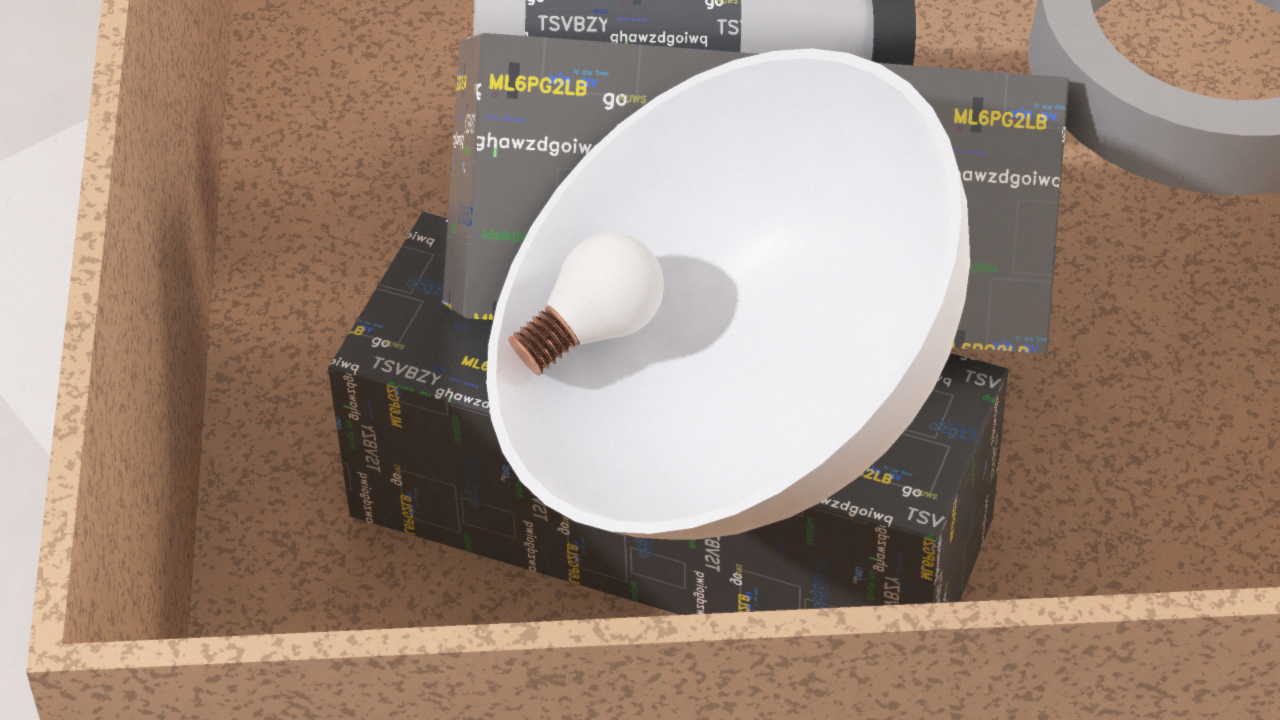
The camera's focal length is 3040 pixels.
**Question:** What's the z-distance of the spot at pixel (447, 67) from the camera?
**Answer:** 1070 millimetres

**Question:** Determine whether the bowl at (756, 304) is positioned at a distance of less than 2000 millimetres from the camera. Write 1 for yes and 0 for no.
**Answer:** 1

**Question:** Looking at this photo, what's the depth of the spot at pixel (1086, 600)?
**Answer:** 701 millimetres

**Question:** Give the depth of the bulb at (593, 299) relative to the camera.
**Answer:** 809 millimetres

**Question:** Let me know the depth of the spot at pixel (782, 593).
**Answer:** 881 millimetres

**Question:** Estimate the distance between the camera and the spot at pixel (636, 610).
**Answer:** 910 millimetres

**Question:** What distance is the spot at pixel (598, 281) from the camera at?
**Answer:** 808 millimetres

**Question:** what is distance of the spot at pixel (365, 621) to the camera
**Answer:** 909 millimetres

